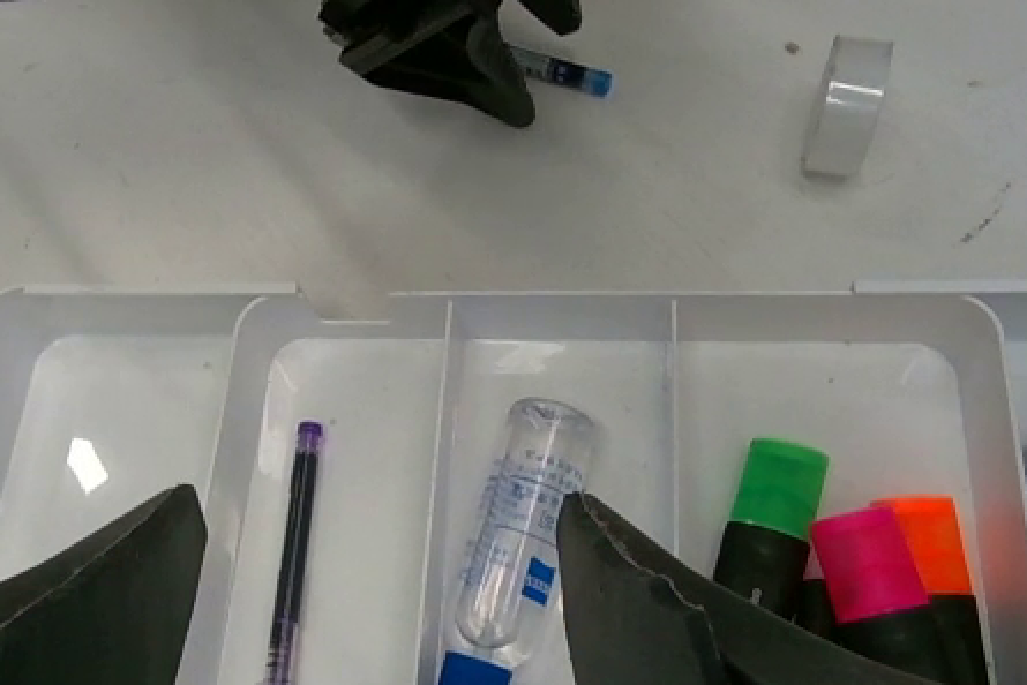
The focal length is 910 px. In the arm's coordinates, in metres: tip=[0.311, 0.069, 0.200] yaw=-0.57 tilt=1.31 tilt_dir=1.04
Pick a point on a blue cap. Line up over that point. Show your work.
Blue cap: at (476, 683)
Going straight down, the gripper lands at: (471, 663)
Gap right in the picture ≈ 0.002 m
Gap up in the picture ≈ -0.006 m
Picture right, in the arm's axes = (cos(yaw), sin(yaw)) = (cos(-0.57), sin(-0.57)) = (0.842, -0.540)
Picture up, in the arm's axes = (-sin(yaw), cos(yaw)) = (0.540, 0.842)
Move = gap right * picture right + gap up * picture up = 0.002 * (0.842, -0.540) + (-0.006) * (0.540, 0.842) = (-0.002, -0.006) m
New position = tip + move = (0.311, 0.069) + (-0.002, -0.006) = (0.309, 0.063) m
Length of the move = sqrt((-0.002)^2 + (-0.006)^2) = 0.006 m
Already lined up (within 0.02 m)? 0.006 < 0.02, so yes
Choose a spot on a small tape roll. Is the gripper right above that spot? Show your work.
Small tape roll: at (852, 104)
Going straight down, the gripper lands at: (471, 663)
Gap right in the picture ≈ 0.145 m
Gap up in the picture ≈ 0.191 m
Picture right, in the arm's axes = (cos(yaw), sin(yaw)) = (cos(-0.57), sin(-0.57)) = (0.842, -0.540)
Picture up, in the arm's axes = (-sin(yaw), cos(yaw)) = (0.540, 0.842)
Move = gap right * picture right + gap up * picture up = 0.145 * (0.842, -0.540) + 0.191 * (0.540, 0.842) = (0.225, 0.083) m
New position = tip + move = (0.311, 0.069) + (0.225, 0.083) = (0.536, 0.152) m
Length of the move = sqrt(0.225^2 + 0.083^2) = 0.240 m
Lined up (within 0.02 m)? 0.240 >= 0.02, so no
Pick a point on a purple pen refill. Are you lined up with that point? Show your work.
Purple pen refill: at (289, 575)
Going straight down, the gripper lands at: (471, 663)
Gap right in the picture ≈ -0.068 m
Gap up in the picture ≈ 0.036 m
Picture right, in the arm's axes = (cos(yaw), sin(yaw)) = (cos(-0.57), sin(-0.57)) = (0.842, -0.540)
Picture up, in the arm's axes = (-sin(yaw), cos(yaw)) = (0.540, 0.842)
Move = gap right * picture right + gap up * picture up = -0.068 * (0.842, -0.540) + 0.036 * (0.540, 0.842) = (-0.038, 0.067) m
New position = tip + move = (0.311, 0.069) + (-0.038, 0.067) = (0.273, 0.136) m
Length of the move = sqrt((-0.038)^2 + 0.067^2) = 0.077 m
Lined up (within 0.02 m)? 0.077 >= 0.02, so no
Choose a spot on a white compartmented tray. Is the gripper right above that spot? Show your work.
White compartmented tray: at (118, 310)
Going straight down, the gripper lands at: (471, 663)
Gap right in the picture ≈ -0.145 m
Gap up in the picture ≈ 0.147 m
Picture right, in the arm's axes = (cos(yaw), sin(yaw)) = (cos(-0.57), sin(-0.57)) = (0.842, -0.540)
Picture up, in the arm's axes = (-sin(yaw), cos(yaw)) = (0.540, 0.842)
Move = gap right * picture right + gap up * picture up = -0.145 * (0.842, -0.540) + 0.147 * (0.540, 0.842) = (-0.043, 0.202) m
New position = tip + move = (0.311, 0.069) + (-0.043, 0.202) = (0.268, 0.271) m
Length of the move = sqrt((-0.043)^2 + 0.202^2) = 0.207 m
Lined up (within 0.02 m)? 0.207 >= 0.02, so no
